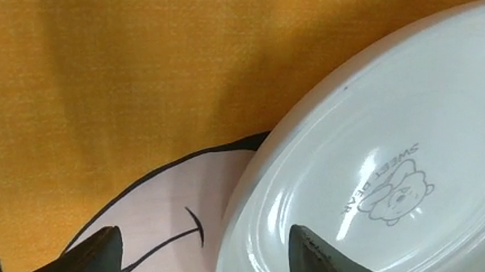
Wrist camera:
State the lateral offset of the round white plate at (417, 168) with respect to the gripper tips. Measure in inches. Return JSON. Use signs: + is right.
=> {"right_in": 3.9}
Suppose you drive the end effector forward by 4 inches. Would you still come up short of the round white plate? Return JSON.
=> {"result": false}
